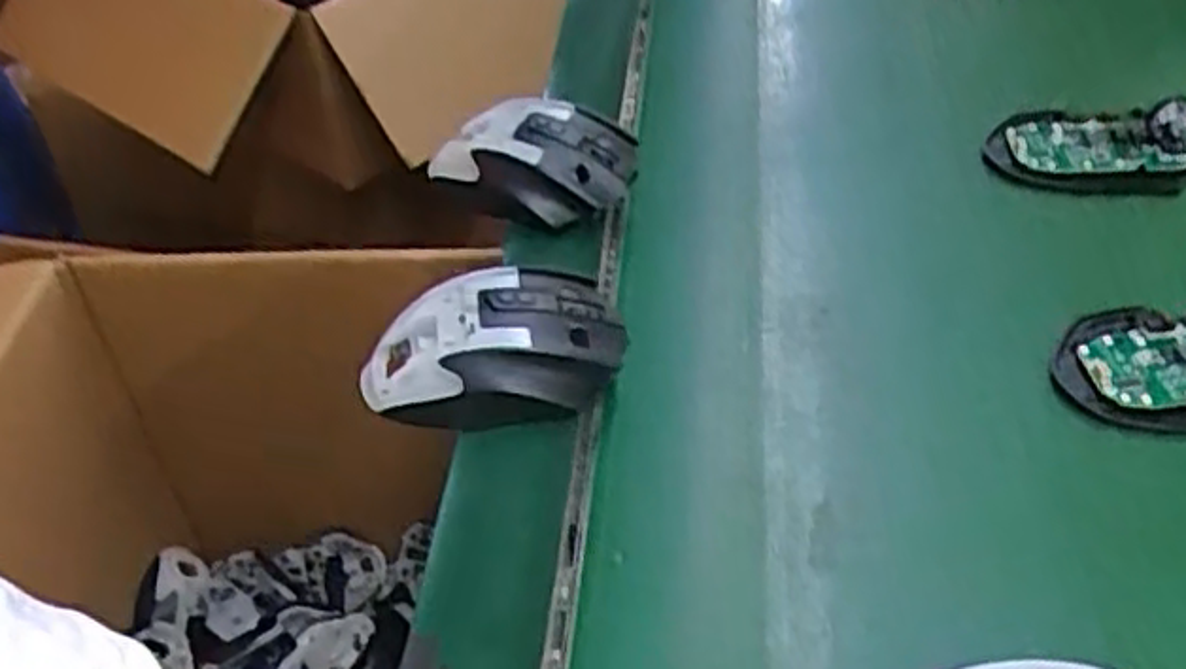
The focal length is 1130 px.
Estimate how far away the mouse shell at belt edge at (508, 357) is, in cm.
49.9
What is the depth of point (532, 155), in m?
0.58
